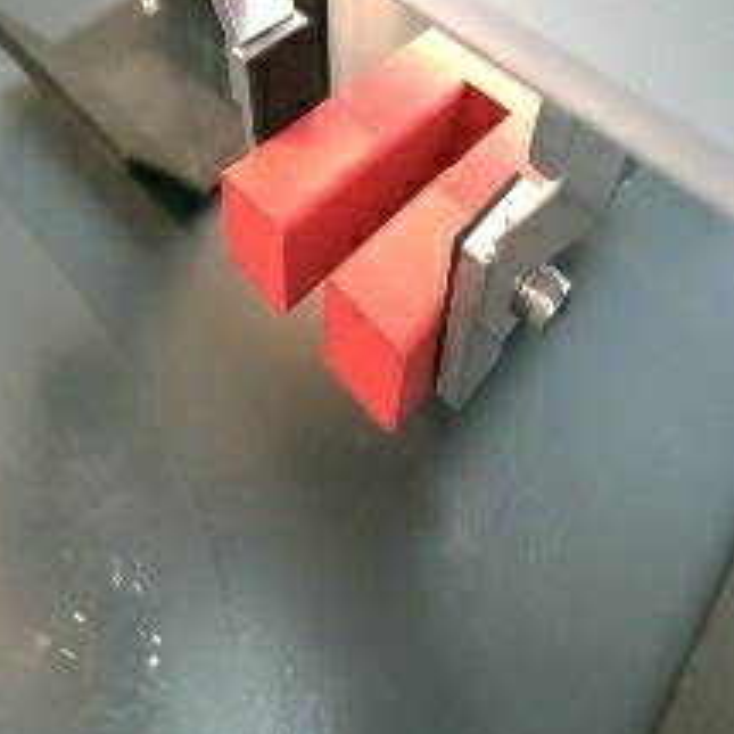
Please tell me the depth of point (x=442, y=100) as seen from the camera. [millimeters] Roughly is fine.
166 mm
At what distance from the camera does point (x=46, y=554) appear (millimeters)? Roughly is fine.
158 mm
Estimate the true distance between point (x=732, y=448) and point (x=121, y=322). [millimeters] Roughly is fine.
217 mm
